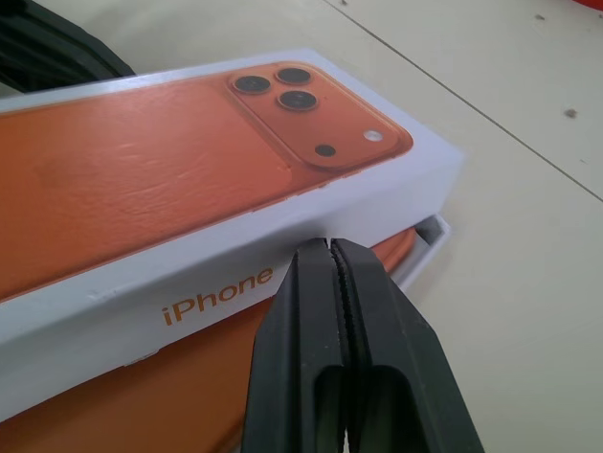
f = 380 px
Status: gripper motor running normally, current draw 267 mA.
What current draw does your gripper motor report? 267 mA
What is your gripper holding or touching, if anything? The side of the white iPhone box lid
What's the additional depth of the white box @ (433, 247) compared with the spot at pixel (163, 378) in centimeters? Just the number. 5.8
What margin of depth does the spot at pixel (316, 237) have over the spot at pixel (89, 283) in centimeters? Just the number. 2.6
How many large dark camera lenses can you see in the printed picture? Three
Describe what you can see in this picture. A dark gripper is at the side of a white iPhone box lid printed with an orange phone, with another orange surface beneath it, on a pale tabletop with a dark seam and small marks.
